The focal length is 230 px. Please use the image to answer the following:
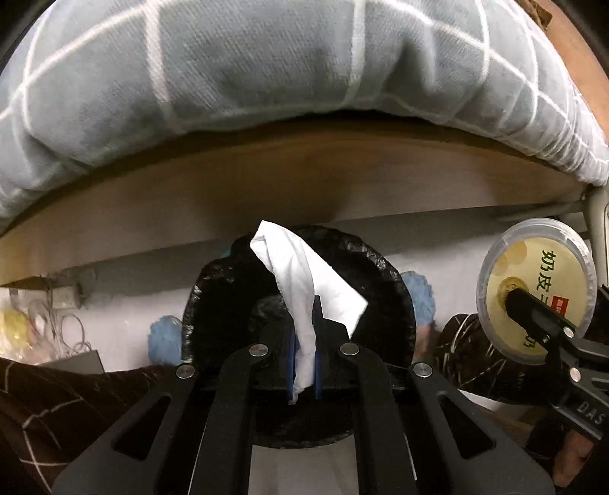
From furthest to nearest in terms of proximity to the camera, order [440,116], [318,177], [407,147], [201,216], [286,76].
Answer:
[201,216]
[318,177]
[407,147]
[440,116]
[286,76]

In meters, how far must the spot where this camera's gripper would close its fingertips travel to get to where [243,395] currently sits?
0.077

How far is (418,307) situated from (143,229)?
522 mm

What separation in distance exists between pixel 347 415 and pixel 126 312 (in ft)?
1.739

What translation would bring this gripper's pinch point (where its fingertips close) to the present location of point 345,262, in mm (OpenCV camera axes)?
(53, -20, 156)

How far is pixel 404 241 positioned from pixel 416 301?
0.146 metres

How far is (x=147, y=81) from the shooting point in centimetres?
3.4

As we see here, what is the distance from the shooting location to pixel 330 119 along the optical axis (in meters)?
0.097

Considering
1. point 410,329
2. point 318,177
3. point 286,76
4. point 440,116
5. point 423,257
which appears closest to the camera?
point 286,76

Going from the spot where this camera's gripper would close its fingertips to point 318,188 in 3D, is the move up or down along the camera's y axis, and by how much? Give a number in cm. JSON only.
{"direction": "up", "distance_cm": 8.0}

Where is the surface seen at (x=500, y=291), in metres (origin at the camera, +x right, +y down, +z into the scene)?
(0.115, 0.024, 0.098)

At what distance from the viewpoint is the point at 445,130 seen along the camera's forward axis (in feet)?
0.349

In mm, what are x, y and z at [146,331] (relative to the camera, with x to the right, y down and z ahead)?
(-369, 191, 442)

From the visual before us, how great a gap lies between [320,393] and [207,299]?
21.1cm

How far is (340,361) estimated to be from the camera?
73mm

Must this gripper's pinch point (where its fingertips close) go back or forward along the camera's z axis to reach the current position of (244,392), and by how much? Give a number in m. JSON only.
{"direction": "back", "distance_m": 0.074}

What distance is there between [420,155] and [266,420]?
328 mm

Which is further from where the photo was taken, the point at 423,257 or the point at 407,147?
the point at 423,257

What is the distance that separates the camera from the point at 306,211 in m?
0.218

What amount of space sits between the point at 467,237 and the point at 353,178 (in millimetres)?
603

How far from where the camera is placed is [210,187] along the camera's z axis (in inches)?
5.18

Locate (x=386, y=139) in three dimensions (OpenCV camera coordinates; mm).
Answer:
(44, -59, 109)

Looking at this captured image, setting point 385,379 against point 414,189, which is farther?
point 414,189

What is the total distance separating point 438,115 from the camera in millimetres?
66

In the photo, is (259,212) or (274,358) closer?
(274,358)

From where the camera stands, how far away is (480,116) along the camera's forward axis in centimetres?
6.1

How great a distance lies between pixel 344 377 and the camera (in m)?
0.067
